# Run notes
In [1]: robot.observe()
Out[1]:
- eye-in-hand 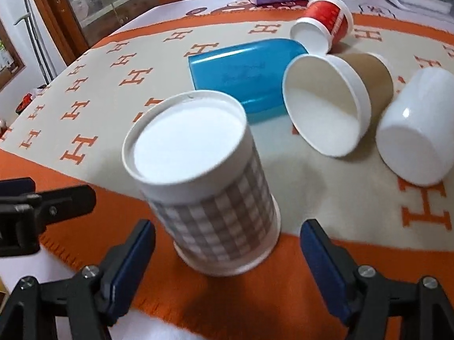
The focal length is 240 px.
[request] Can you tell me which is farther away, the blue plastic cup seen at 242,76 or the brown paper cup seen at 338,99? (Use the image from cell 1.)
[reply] blue plastic cup
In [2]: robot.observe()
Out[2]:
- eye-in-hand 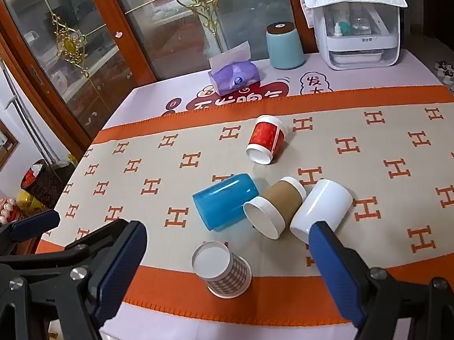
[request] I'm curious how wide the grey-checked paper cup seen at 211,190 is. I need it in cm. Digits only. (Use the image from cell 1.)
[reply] 4.9
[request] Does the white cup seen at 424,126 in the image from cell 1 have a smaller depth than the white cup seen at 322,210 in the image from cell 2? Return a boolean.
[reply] True
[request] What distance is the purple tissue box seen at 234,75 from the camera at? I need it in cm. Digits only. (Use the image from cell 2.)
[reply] 67.1
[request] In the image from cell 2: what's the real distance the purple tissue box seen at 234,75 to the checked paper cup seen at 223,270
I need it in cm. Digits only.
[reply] 55.0
